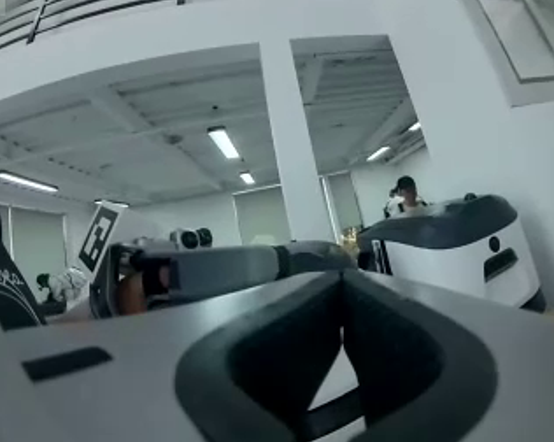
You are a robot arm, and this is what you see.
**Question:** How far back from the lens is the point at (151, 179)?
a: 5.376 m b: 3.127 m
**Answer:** a: 5.376 m

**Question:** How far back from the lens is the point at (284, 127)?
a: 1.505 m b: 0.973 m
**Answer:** a: 1.505 m

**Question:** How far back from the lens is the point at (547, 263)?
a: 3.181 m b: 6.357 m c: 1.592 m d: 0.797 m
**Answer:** d: 0.797 m

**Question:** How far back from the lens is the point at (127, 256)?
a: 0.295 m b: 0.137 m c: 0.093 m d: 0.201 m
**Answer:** d: 0.201 m

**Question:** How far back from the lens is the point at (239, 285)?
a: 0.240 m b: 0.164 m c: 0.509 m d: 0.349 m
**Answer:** b: 0.164 m

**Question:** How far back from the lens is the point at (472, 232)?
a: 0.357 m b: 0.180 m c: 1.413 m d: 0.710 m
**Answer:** d: 0.710 m

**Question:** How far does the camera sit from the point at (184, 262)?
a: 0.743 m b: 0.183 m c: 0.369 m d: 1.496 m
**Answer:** b: 0.183 m

